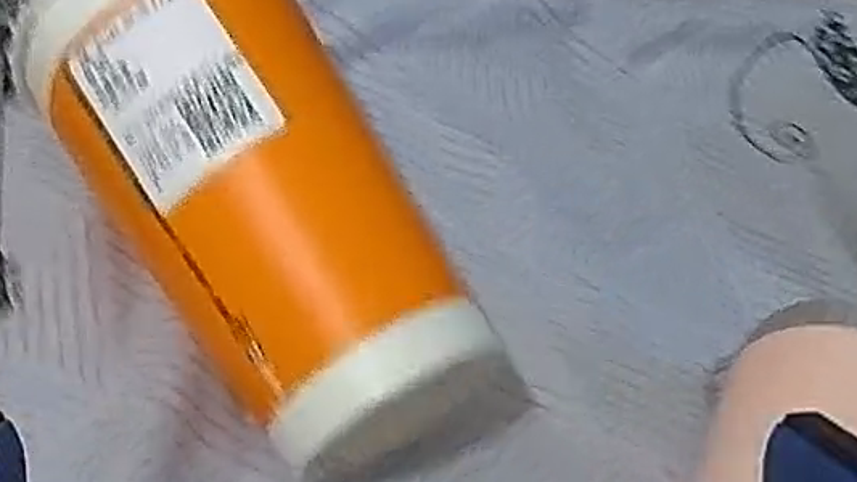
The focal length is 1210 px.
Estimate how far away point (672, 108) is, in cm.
42.7
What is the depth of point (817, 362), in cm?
26.7
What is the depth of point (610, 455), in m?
0.32
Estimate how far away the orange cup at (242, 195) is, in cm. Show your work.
Real size: about 6.5 cm
Opposite edges: (140, 255), (367, 124)
Size in pixels = sqrt((367 - 140)^2 + (255 - 124)^2) = 262 px
Distance from the camera = focal length * real size / size in pixels = 1210 * 6.5 / 262 = 30.0 cm
